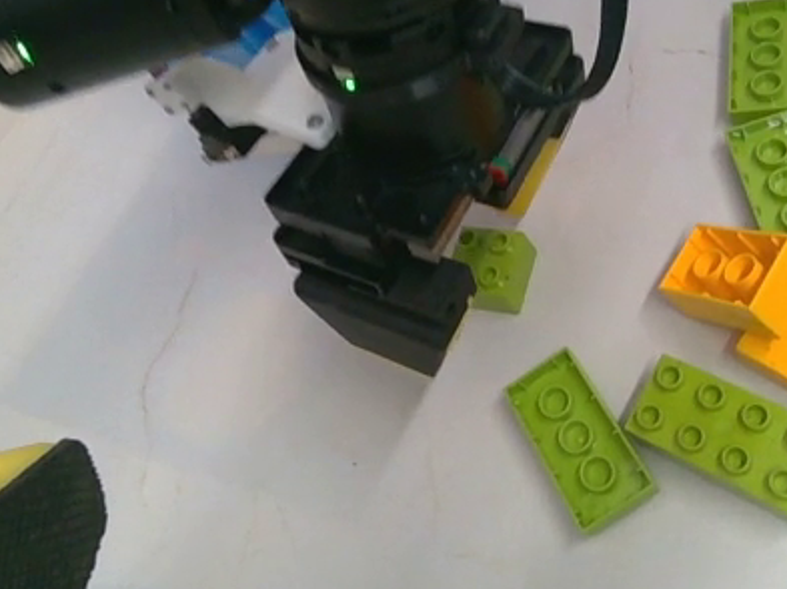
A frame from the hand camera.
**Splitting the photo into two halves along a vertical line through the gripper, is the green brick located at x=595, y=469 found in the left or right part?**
right

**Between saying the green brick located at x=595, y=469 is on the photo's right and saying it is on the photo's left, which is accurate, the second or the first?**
the first

